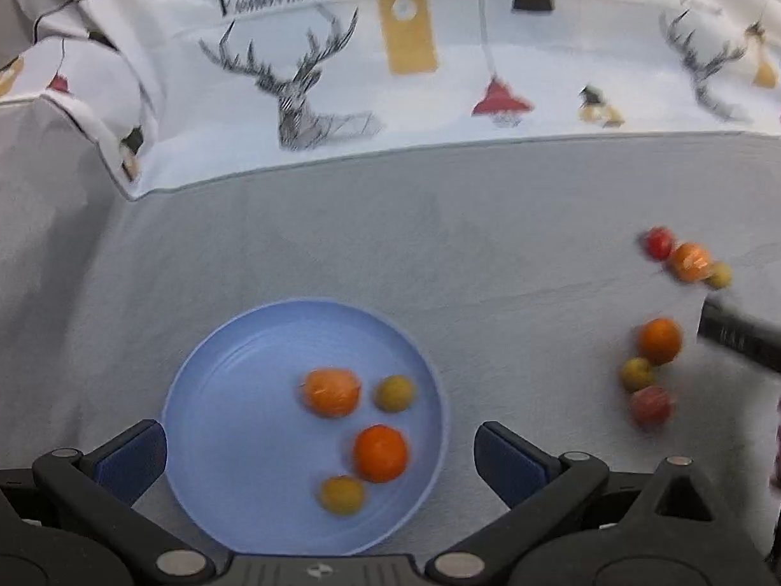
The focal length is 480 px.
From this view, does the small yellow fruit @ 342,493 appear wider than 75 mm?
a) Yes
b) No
b
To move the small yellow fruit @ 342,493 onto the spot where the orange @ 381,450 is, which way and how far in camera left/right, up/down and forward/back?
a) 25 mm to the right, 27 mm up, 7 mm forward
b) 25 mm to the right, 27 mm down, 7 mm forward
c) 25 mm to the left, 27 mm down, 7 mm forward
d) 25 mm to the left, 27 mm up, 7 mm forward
a
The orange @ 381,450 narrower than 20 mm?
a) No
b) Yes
a
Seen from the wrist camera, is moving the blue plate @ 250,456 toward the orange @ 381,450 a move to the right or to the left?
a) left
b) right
b
